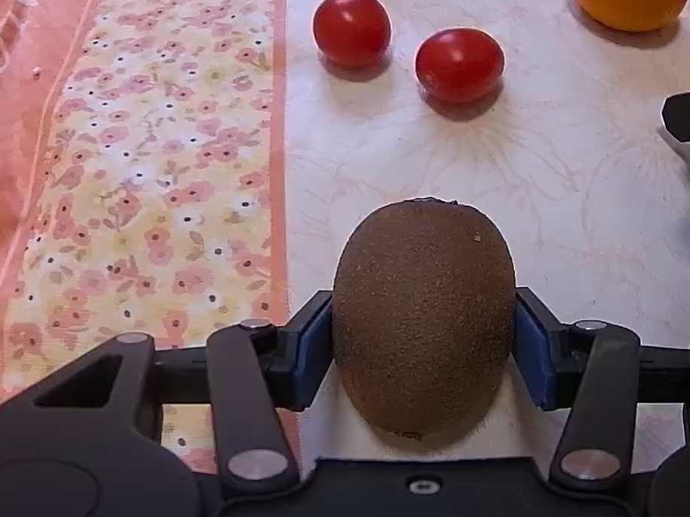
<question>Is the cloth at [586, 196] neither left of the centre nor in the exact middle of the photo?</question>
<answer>Yes</answer>
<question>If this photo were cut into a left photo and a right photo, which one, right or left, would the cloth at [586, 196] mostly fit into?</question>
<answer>Right</answer>
